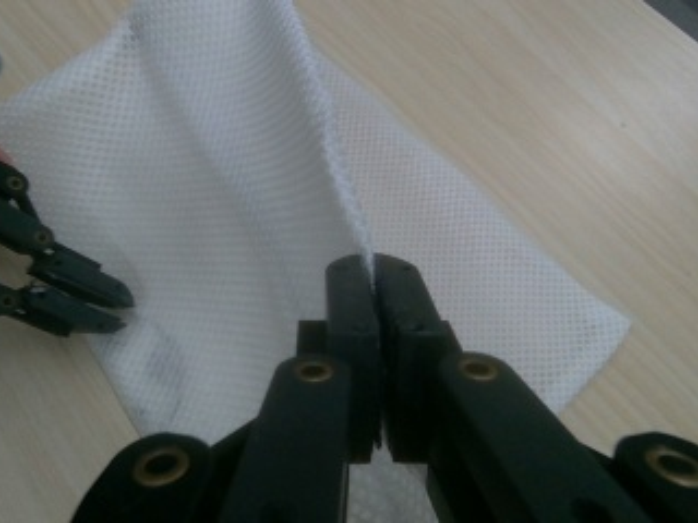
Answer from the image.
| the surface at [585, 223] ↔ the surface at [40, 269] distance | 275 millimeters |
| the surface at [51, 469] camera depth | 199 millimeters |
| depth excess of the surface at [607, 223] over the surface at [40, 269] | 82 millimeters |
